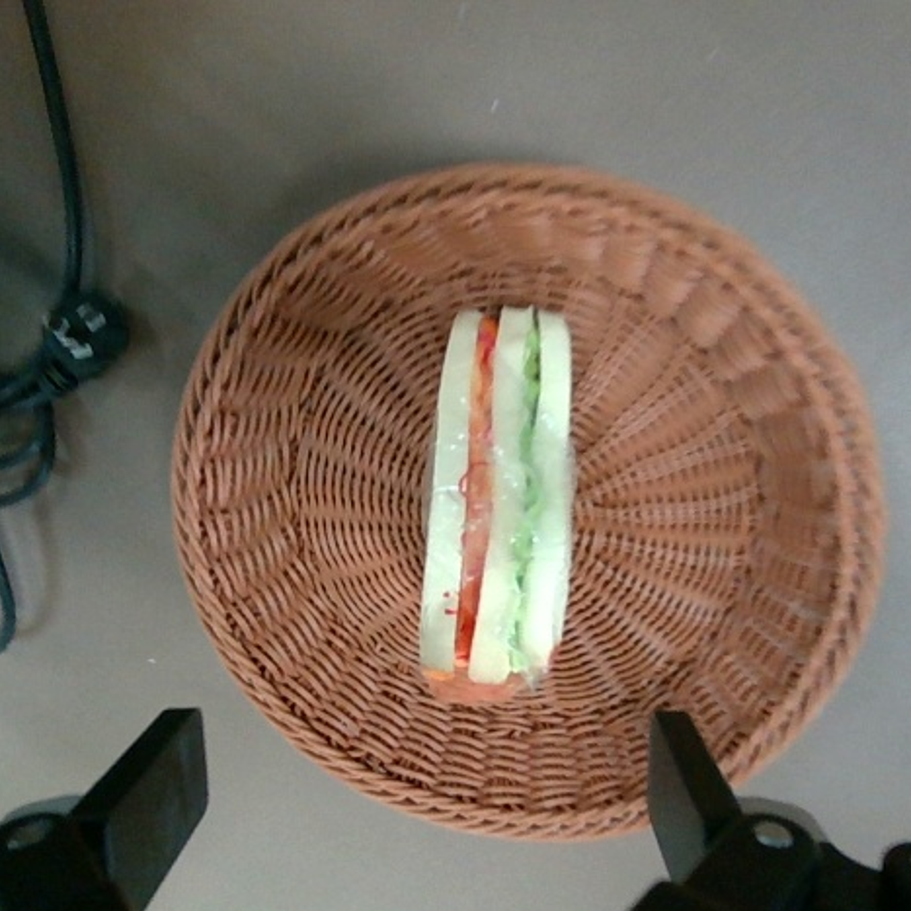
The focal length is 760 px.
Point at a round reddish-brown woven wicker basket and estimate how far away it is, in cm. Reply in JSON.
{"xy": [720, 584], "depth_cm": 34.3}
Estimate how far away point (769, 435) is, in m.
0.31
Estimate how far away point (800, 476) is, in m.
0.30
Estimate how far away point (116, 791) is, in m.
0.12
